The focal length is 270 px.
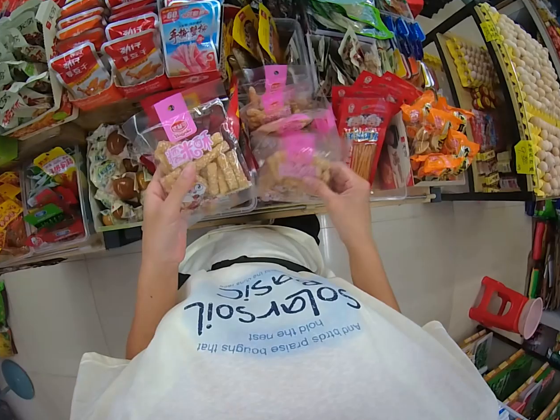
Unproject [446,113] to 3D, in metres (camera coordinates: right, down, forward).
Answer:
(0.330, -0.199, 0.447)

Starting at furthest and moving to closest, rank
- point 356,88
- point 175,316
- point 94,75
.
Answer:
point 356,88
point 94,75
point 175,316

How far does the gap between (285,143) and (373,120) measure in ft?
0.719

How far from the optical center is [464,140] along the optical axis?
468mm

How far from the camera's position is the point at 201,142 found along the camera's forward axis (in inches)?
11.86

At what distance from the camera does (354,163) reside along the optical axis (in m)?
0.526

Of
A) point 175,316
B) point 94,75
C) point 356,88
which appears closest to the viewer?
point 175,316

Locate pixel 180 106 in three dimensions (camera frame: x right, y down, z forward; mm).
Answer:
(-114, -123, 290)

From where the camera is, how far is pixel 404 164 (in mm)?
517

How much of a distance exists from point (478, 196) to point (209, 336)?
149.7 cm

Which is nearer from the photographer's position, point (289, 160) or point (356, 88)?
point (289, 160)

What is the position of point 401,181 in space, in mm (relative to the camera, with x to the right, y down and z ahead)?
(260, -66, 545)

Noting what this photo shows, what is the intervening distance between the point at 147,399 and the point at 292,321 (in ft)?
0.490

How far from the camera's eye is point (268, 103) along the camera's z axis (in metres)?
0.408

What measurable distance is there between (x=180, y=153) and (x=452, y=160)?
0.478 meters

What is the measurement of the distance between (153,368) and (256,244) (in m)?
0.272

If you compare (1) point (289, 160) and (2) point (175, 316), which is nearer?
(2) point (175, 316)

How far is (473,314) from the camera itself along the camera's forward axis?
1795 millimetres

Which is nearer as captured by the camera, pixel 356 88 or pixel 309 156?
pixel 309 156

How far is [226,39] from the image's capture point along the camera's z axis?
1.434 feet

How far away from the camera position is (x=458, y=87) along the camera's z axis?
3.797 ft

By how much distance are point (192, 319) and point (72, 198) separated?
38.3cm

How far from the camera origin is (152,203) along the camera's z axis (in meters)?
0.298
